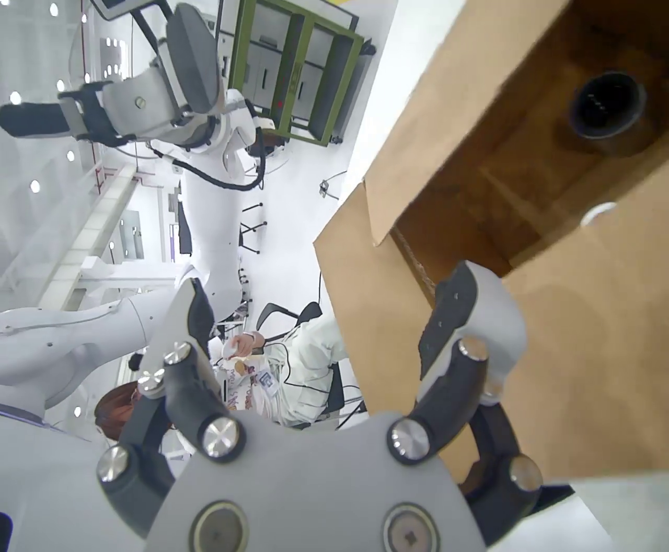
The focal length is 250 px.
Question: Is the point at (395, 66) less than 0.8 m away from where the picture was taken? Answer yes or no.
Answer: Yes

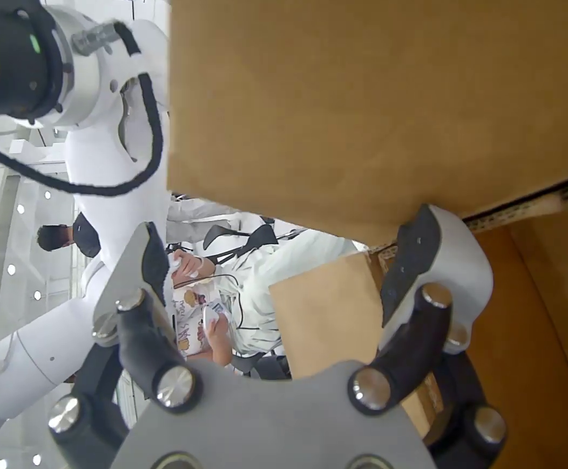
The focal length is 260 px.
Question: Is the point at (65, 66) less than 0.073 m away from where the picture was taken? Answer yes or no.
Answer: No

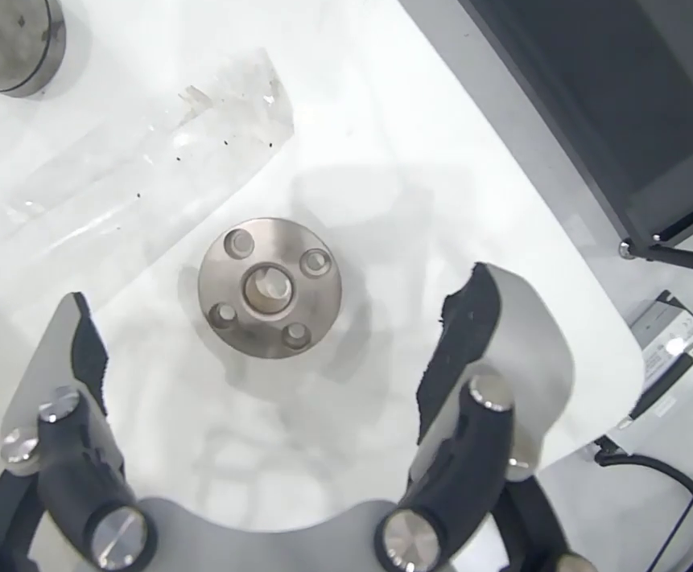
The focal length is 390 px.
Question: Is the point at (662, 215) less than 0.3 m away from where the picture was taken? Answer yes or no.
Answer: No

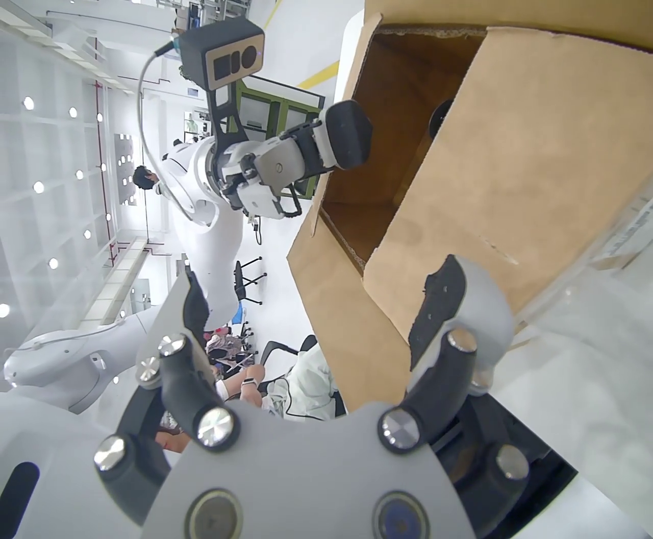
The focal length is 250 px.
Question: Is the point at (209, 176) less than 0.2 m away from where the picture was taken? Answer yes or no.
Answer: No

